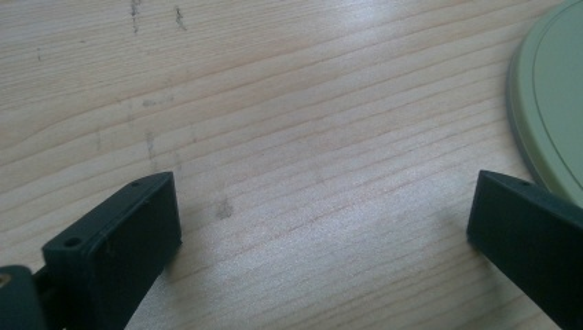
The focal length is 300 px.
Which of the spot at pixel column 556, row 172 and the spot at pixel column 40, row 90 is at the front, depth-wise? Of the spot at pixel column 40, row 90 and the spot at pixel column 556, row 172, the one nearer the lens is the spot at pixel column 556, row 172.
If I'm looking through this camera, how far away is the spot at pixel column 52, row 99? Looking through the camera, the spot at pixel column 52, row 99 is about 0.122 m away.
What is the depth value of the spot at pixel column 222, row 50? The camera is separated from the spot at pixel column 222, row 50 by 0.134 m.
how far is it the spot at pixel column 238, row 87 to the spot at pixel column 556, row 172 The spot at pixel column 556, row 172 lies at a distance from the spot at pixel column 238, row 87 of about 0.118 m.
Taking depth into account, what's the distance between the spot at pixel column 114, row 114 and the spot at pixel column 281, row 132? Measured in 3D, the distance from the spot at pixel column 114, row 114 to the spot at pixel column 281, row 132 is 0.067 m.
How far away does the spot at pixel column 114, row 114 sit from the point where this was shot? Looking through the camera, the spot at pixel column 114, row 114 is about 0.119 m away.
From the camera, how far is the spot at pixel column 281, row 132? The camera sees the spot at pixel column 281, row 132 at a depth of 0.115 m.
